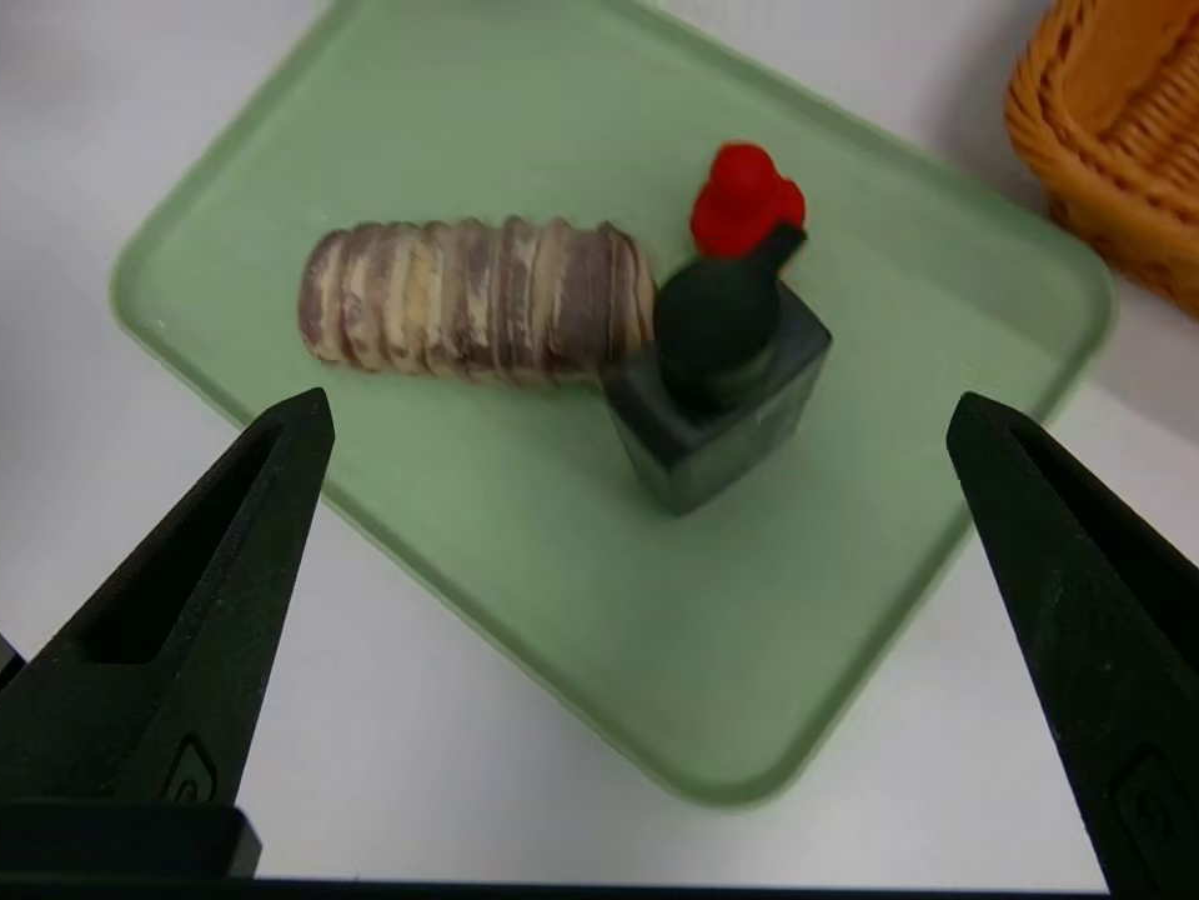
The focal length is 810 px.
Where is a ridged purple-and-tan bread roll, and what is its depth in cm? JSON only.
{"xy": [513, 301], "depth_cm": 31.6}
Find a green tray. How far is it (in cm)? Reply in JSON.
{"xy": [702, 626], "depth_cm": 31.8}
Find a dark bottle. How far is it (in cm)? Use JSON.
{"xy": [707, 395], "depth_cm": 22.0}
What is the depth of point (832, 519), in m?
0.319
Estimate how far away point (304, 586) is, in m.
0.348
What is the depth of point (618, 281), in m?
0.314
